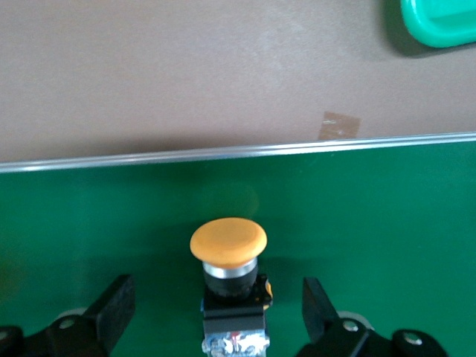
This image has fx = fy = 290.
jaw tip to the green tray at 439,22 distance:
9 inches
